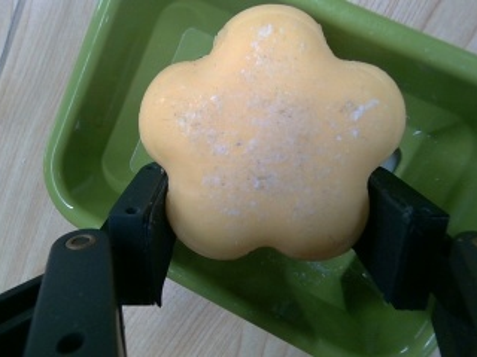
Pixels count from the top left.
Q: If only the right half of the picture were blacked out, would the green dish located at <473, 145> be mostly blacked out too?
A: Yes.
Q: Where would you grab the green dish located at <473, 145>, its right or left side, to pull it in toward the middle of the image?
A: Left.
